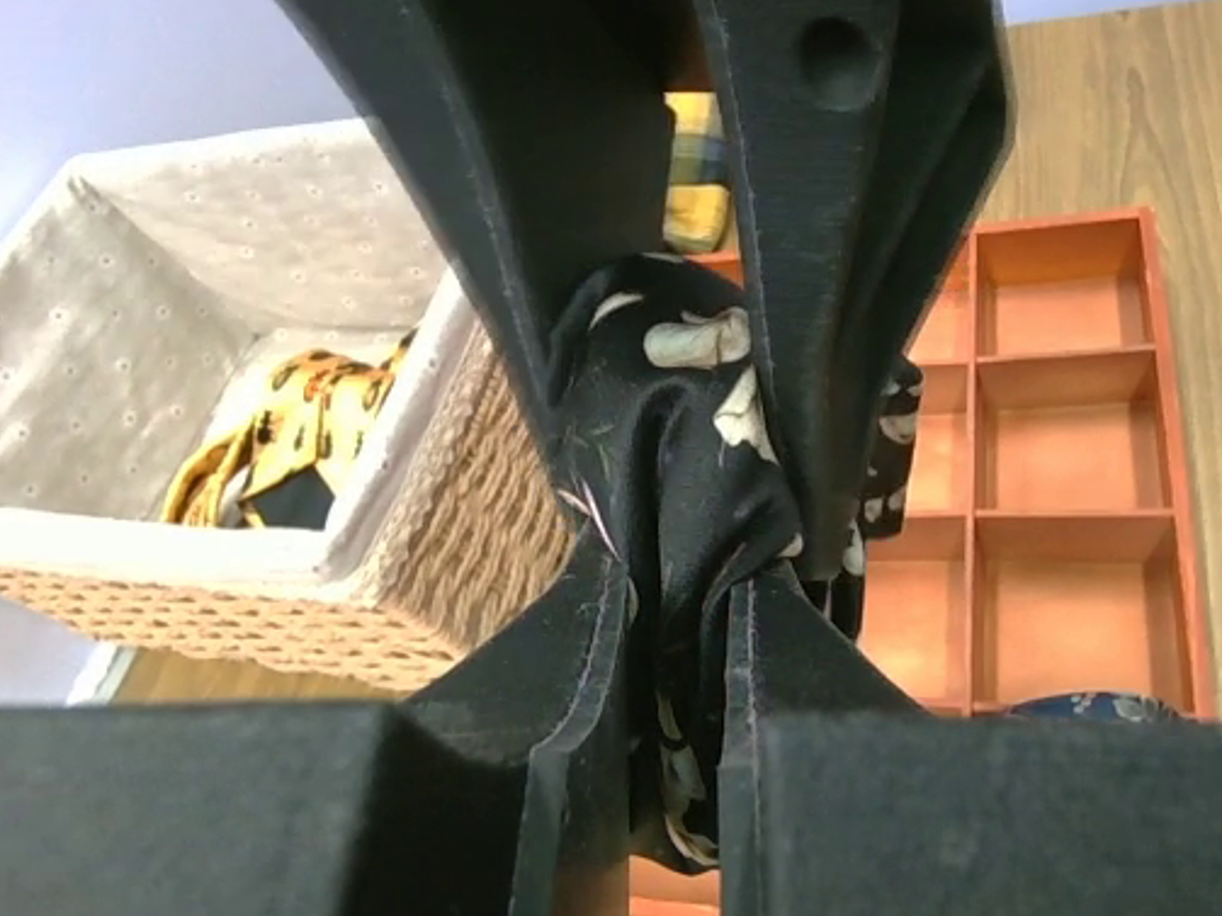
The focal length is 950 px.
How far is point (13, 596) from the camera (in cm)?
55.6
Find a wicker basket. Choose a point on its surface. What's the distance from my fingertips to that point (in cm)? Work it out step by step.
Where the fingertips would meet: at (696, 537), depth ≈ 14.9 cm
Wicker basket: at (166, 270), depth ≈ 63.9 cm
Forward = object depth - fingertip depth = 63.9 - 14.9 = 49.0 cm
Right of the fingertips ≈ -38.1 cm
Down from the fingertips ≈ -11.8 cm
Total distance = sqrt(forward^2 + right^2 + down^2) = sqrt(49.0^2 + (-38.1)^2 + (-11.8)^2) = 63.2 cm
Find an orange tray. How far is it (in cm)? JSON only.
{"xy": [1036, 577], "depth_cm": 44.0}
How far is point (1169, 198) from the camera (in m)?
0.537
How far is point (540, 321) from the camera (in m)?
0.128
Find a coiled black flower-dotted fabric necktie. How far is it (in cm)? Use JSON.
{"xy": [664, 460], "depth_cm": 11.7}
